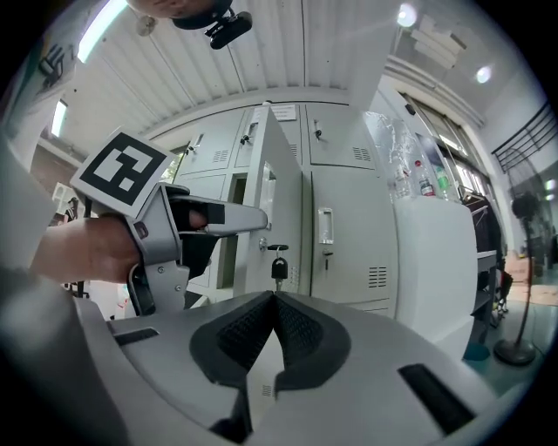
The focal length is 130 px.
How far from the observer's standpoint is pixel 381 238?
1.122ft

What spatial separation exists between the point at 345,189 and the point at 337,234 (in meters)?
0.157

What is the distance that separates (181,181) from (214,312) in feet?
2.084

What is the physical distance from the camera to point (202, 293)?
14.84 inches

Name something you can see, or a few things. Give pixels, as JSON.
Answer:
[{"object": "key", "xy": [278, 266]}]

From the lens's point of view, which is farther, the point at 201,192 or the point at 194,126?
the point at 194,126

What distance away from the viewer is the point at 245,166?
1.535 feet

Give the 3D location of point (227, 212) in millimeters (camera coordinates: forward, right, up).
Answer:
(120, -46, 14)

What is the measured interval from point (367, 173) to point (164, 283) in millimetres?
575

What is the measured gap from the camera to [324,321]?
60mm

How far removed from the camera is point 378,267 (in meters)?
0.323

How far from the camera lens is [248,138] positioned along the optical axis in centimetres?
47.7

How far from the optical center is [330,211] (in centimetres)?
37.4

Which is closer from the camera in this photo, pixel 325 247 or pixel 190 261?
pixel 190 261

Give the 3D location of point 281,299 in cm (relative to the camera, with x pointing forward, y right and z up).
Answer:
(9.4, 0.4, -5.6)

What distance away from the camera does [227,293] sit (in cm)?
36.6

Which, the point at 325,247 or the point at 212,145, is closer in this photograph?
the point at 325,247

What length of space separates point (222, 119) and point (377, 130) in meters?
0.841
